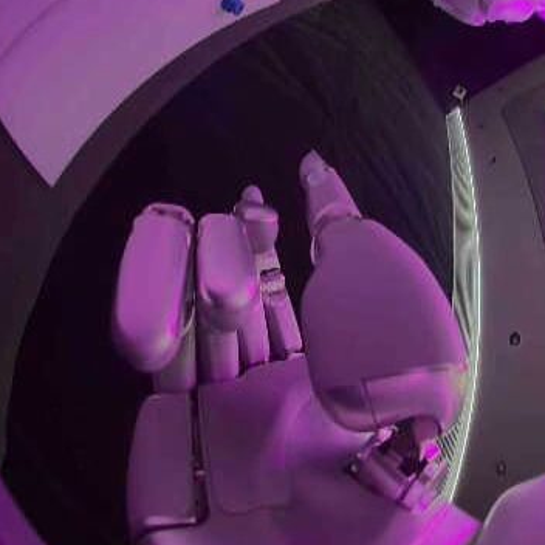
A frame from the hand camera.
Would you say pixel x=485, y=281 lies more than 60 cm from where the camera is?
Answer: Yes.
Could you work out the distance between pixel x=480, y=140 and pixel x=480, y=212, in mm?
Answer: 849 mm.
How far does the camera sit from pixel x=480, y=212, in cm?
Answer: 134.0 cm.
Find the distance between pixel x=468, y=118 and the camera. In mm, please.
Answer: 1602 mm.
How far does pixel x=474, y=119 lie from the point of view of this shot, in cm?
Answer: 150.1 cm.
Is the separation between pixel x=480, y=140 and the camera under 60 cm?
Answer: No.
